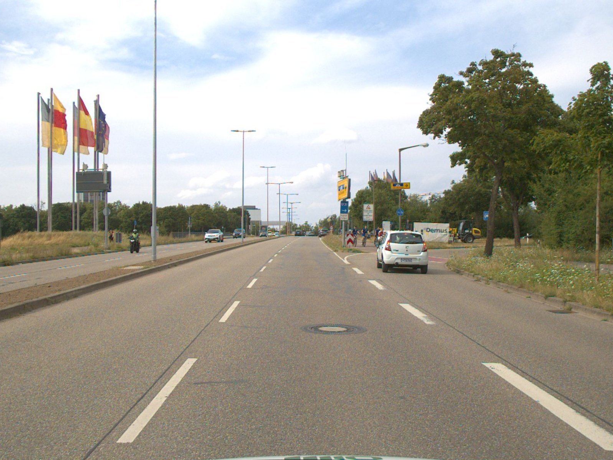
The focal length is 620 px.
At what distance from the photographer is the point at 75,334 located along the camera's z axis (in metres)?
8.95

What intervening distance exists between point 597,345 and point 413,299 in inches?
229

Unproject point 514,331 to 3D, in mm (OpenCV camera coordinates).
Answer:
(3226, 1504, 9634)

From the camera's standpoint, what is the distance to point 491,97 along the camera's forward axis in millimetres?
24735

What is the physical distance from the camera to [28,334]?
8907 millimetres

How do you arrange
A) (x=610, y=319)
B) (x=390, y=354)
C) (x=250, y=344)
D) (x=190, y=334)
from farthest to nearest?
(x=610, y=319) → (x=190, y=334) → (x=250, y=344) → (x=390, y=354)

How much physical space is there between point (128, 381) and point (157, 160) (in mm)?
19226

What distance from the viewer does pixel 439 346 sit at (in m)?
8.38

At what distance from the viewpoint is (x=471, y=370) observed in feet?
22.4

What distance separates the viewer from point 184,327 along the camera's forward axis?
953 centimetres

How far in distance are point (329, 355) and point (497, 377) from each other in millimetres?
2034

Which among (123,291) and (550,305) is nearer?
(550,305)

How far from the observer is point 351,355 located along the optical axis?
7594 mm

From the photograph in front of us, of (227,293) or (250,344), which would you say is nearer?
(250,344)

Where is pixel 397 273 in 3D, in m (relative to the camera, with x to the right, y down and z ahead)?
(3.42, 1.55, 23.20)

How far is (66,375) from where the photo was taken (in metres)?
6.42

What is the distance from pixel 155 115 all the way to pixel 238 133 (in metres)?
34.7

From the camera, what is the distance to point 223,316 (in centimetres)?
1104

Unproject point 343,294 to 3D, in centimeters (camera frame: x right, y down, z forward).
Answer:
(90, 151, 1507)

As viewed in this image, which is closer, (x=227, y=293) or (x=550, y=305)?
(x=550, y=305)

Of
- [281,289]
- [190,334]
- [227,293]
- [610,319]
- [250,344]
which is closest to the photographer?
[250,344]

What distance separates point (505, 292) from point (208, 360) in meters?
11.0

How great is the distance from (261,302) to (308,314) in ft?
7.10
